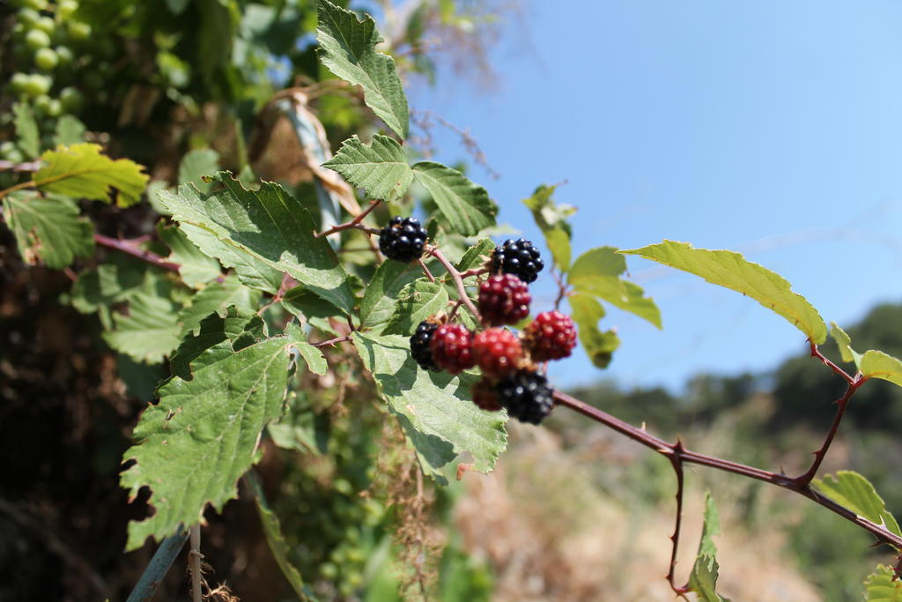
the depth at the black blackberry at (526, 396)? 6.7 inches
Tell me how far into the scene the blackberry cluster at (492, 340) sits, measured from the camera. 6.7 inches
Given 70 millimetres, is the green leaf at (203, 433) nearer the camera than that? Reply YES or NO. NO
